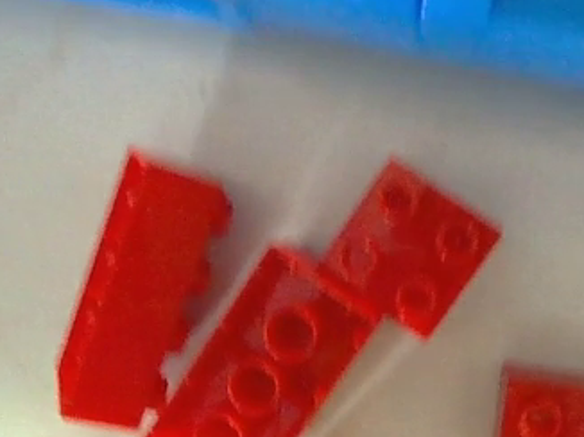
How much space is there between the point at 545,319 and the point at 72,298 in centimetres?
12.9

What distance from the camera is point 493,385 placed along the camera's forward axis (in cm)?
17.5

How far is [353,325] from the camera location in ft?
0.53

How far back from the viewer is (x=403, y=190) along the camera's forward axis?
159 millimetres

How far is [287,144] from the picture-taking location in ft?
0.61

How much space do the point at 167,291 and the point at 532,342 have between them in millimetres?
91

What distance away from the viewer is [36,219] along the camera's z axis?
203 mm

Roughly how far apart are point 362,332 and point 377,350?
23 millimetres

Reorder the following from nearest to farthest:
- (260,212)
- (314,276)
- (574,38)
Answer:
(574,38), (314,276), (260,212)

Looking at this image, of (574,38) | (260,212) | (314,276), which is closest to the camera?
(574,38)

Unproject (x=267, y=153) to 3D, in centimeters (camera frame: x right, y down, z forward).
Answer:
(-0.6, -1.7, 18.8)

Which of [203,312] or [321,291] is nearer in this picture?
[321,291]

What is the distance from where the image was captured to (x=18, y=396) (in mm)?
205

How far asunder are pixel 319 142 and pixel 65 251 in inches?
3.09

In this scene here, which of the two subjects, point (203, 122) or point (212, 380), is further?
point (203, 122)

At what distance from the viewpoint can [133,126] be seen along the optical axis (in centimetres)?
19.7

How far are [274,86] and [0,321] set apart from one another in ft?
0.34

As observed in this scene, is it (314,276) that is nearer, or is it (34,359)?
(314,276)

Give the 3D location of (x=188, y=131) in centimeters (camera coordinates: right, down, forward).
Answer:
(-2.8, -2.3, 19.3)

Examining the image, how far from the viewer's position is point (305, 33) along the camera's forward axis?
0.19 metres

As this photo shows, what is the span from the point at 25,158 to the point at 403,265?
0.11 m

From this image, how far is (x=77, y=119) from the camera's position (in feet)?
0.66

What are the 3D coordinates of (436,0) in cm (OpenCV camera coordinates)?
(2.5, -3.7, 12.0)
